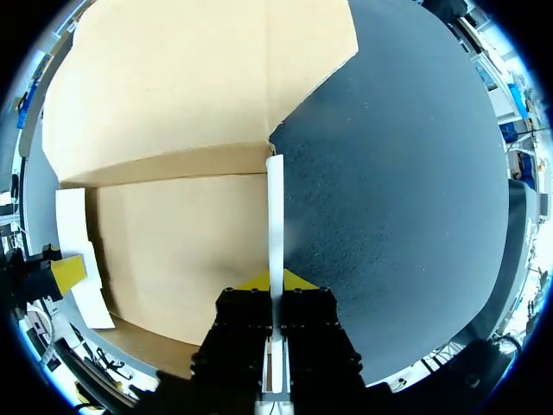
(1) what depth is the spot at pixel (285, 175) at
A rough figure will do. Reply in plain English.
Solution: The spot at pixel (285, 175) is at a depth of 11 centimetres.
(2) Please compute the straight-line distance between the spot at pixel (285, 175) and the spot at pixel (151, 230). A rough figure will do. Reply in plain English.
Solution: The spot at pixel (285, 175) and the spot at pixel (151, 230) are 10 centimetres apart.
(3) In this picture, how far from the camera is the spot at pixel (288, 290)? A rough figure will do. Reply in plain English.
Solution: The range from the camera to the spot at pixel (288, 290) is 8 centimetres.
(4) how far away is the spot at pixel (367, 341) from the camera in this shot
A rough figure will do. Reply in plain English.
Solution: In this image, the depth of the spot at pixel (367, 341) is roughly 12 centimetres.
(5) camera to the spot at pixel (373, 109) distance pls
A rough figure will do. Reply in plain English.
Solution: The distance from the camera to the spot at pixel (373, 109) comes out to 10 centimetres.
(6) Distance of the spot at pixel (151, 230) from the lens? A rough figure will do. Reply in plain English.
Solution: From where the picture was taken, the spot at pixel (151, 230) is about 10 centimetres away.
(7) From the camera, how far is the spot at pixel (388, 290)? A rough figure will do. Reply in plain English.
Solution: The estimated depth of the spot at pixel (388, 290) from the camera is 11 centimetres.
